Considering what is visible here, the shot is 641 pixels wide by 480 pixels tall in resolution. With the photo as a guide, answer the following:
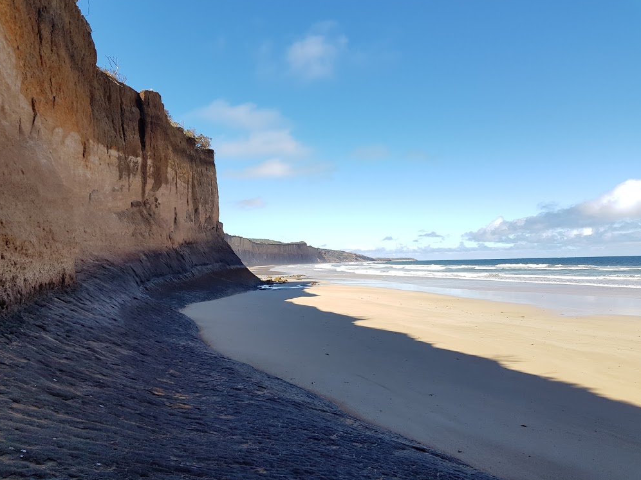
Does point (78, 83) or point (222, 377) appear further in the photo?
point (78, 83)

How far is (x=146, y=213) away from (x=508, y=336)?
1176 centimetres

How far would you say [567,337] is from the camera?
9168 mm

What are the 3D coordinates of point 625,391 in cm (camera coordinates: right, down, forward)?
(436, 217, 555)

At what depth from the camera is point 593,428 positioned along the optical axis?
4.37 meters

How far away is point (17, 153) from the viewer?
5.06m

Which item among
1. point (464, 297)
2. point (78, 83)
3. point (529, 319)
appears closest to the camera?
point (78, 83)

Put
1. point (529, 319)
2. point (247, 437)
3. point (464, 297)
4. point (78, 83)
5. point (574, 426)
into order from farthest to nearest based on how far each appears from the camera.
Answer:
point (464, 297)
point (529, 319)
point (78, 83)
point (574, 426)
point (247, 437)

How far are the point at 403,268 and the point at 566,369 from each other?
51.5 meters

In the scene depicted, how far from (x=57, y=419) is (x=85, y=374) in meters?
1.14

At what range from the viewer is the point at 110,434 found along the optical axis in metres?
2.50

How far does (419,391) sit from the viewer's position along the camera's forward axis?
5.39 metres

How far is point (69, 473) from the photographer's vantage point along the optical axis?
187 cm

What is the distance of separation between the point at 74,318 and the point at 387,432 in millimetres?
4122

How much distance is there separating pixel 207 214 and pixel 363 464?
1848 cm

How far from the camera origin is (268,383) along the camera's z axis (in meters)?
4.95

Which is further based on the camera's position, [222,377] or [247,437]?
[222,377]

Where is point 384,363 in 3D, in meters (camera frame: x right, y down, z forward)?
(1.11, 2.13, 6.69)

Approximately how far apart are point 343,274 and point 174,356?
39184 mm

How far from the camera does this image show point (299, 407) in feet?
13.6

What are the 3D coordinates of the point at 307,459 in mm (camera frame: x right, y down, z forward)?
(-97, 1614, 2850)

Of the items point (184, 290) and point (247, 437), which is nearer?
point (247, 437)

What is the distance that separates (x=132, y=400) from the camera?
3.28 m
